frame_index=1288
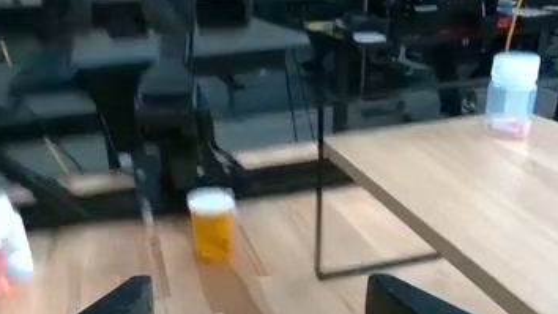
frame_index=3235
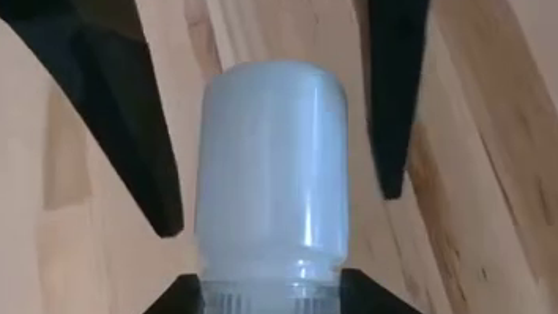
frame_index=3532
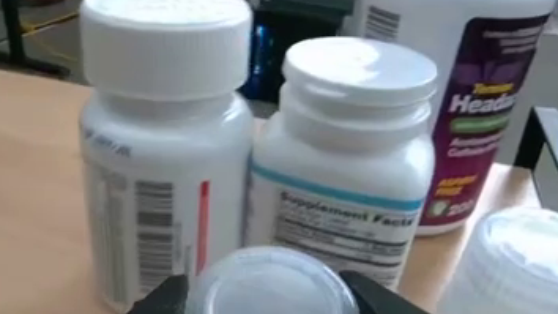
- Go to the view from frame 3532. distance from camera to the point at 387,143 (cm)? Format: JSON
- {"value_cm": 13.7}
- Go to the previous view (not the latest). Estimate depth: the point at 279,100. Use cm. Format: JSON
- {"value_cm": 11.0}
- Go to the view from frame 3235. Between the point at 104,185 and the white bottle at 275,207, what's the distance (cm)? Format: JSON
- {"value_cm": 21.4}
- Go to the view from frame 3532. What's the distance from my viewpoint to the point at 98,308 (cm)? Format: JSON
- {"value_cm": 15.6}
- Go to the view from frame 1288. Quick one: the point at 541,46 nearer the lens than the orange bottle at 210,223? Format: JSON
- {"value": false}
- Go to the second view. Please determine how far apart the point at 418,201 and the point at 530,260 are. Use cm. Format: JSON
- {"value_cm": 6.1}
